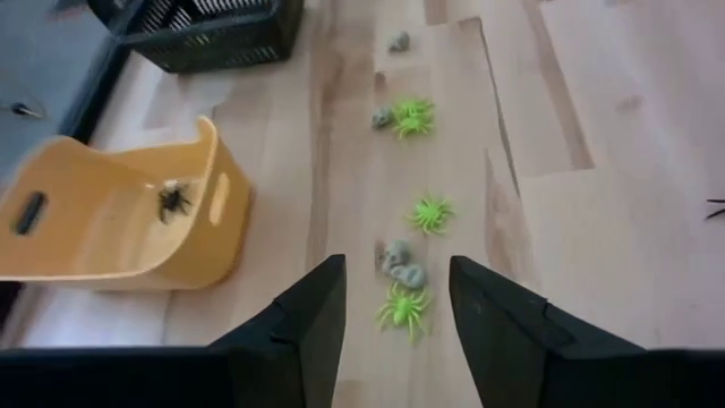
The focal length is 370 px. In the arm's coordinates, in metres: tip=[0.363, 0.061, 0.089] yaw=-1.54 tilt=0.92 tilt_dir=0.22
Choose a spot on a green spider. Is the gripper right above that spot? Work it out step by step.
Green spider: pixel (403, 306)
Going straight down, the gripper lands at: (431, 338)
Error right in the image ≈ -0.013 m
Error up in the image ≈ 0.017 m
Image right, in the arm's axes = (cos(yaw), sin(yaw)) = (cos(-1.54), sin(-1.54)) = (0.031, -1.000)
Image up, in the arm's axes = (-sin(yaw), cos(yaw)) = (1.000, 0.031)
Move = error right × image right + error up × image up = -0.013 × (0.031, -1.000) + 0.017 × (1.000, 0.031) = (0.017, 0.014) m
Goal = tip + move = (0.363, 0.061) + (0.017, 0.014) = (0.380, 0.075) m
Distance to move = √(0.017² + 0.014²) = 0.022 m
Lined up (within 0.02 m)? 0.022 ≥ 0.02, so no
